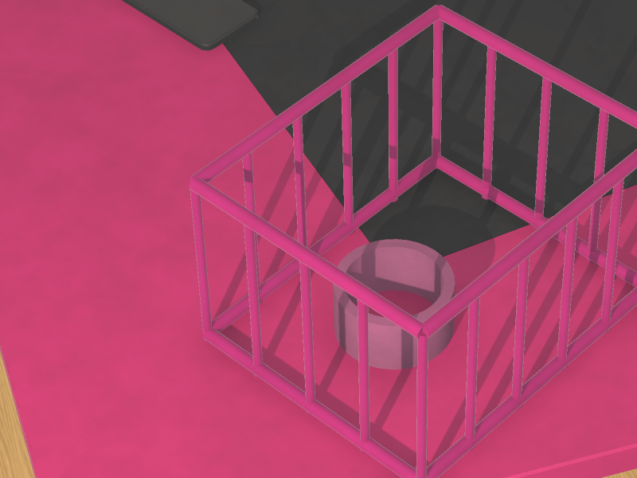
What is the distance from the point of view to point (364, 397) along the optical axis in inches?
61.32

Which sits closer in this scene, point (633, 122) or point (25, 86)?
point (633, 122)

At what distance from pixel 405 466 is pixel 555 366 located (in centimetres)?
14.9

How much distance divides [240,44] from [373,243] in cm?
32.9

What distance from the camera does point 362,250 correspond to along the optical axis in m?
1.683

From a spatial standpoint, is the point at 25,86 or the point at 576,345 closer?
the point at 576,345

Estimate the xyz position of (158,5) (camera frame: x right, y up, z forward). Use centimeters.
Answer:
(-14.4, 21.1, 197.3)

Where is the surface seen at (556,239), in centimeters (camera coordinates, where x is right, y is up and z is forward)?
(19.1, 0.0, 174.7)

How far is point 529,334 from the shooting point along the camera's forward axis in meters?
1.682

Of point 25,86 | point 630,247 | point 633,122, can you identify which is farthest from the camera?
point 25,86

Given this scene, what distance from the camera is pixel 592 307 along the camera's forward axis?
1.701 m

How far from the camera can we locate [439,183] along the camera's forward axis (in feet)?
5.924

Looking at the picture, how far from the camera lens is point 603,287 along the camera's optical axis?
165.0cm

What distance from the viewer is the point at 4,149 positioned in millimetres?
1852

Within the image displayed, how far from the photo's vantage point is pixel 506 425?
161.7 cm

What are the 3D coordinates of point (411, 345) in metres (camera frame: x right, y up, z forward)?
(0.070, -0.080, 1.642)

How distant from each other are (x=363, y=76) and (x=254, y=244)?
15.23 inches

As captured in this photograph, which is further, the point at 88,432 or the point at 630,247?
the point at 630,247

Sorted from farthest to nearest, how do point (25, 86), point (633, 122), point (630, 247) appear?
point (25, 86), point (630, 247), point (633, 122)

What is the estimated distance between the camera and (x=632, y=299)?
168.8 centimetres

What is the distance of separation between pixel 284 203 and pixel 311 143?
0.250ft

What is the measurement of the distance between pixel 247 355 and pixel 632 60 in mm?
484

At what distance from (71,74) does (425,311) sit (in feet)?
1.504
